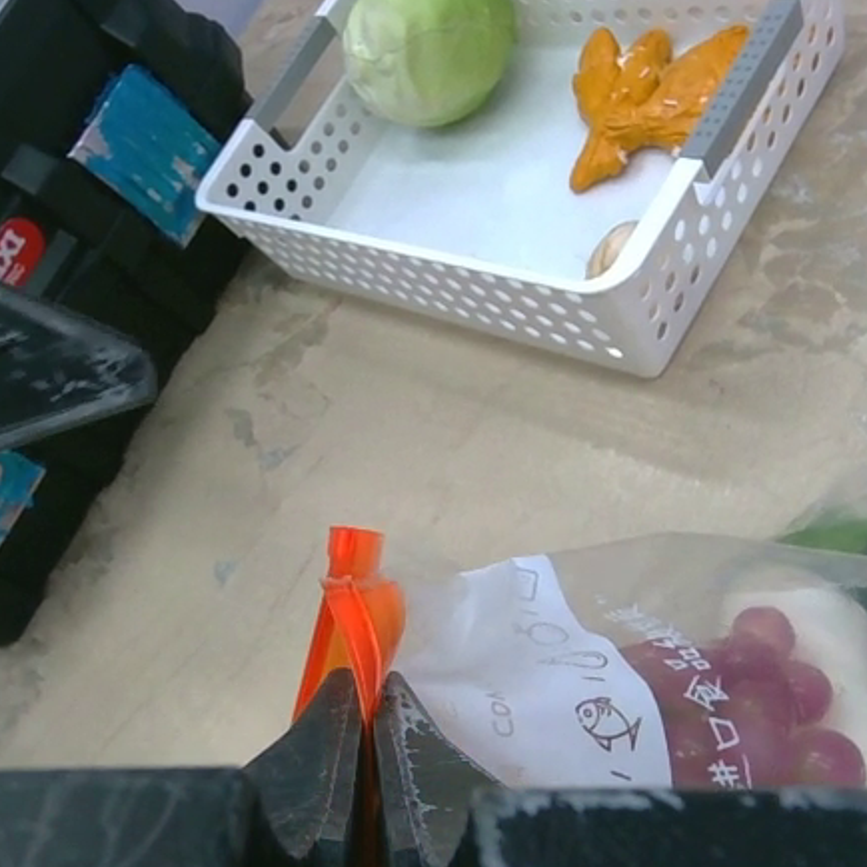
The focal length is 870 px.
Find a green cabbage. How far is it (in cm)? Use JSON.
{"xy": [432, 30], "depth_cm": 45.4}
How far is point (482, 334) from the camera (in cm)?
45.6
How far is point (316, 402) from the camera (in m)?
0.501
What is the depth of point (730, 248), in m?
0.381
